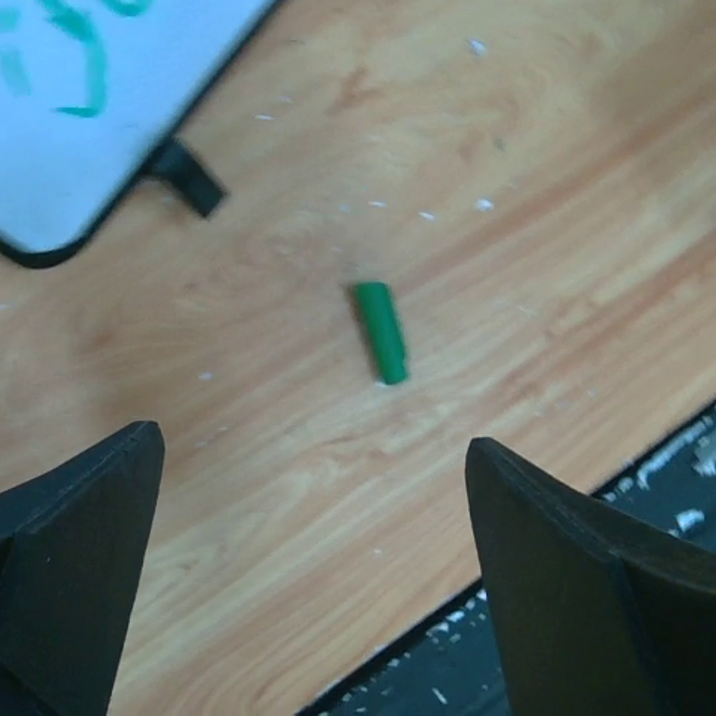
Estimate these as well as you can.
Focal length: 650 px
* **left or right from the jaws to the whiteboard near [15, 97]:** left
* **depth reading for the whiteboard:** 16 centimeters
